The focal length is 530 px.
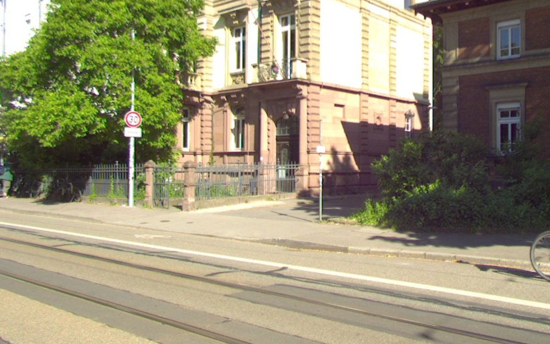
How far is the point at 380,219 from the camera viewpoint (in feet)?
43.6

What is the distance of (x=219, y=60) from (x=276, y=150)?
19.6 feet

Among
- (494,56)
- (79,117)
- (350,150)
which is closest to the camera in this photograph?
(494,56)

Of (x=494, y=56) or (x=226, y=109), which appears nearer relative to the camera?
(x=494, y=56)

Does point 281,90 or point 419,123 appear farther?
point 419,123

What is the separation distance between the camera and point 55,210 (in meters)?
23.0

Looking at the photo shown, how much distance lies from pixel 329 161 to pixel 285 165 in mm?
2382

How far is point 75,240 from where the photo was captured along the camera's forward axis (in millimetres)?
13201

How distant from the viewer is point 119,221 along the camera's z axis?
1823 cm

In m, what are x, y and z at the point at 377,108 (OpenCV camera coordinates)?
(5.12, -3.06, 26.13)

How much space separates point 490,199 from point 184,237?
7.92m

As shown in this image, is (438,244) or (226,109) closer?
(438,244)

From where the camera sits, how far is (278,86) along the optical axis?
22.8 m

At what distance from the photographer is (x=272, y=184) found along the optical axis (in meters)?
24.4

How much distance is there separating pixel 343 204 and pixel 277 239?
10055mm

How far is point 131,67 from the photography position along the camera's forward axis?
20.5 m

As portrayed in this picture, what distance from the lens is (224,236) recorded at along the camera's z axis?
1399 cm

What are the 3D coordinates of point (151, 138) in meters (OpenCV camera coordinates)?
(-5.16, -1.42, 23.62)

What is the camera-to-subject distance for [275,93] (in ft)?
77.9

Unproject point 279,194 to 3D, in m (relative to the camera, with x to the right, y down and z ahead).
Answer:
(0.24, 0.97, 24.33)

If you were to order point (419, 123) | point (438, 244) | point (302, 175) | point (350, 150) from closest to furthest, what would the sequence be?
point (438, 244)
point (302, 175)
point (350, 150)
point (419, 123)

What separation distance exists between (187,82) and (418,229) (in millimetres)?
18708

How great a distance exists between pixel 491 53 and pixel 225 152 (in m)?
13.8
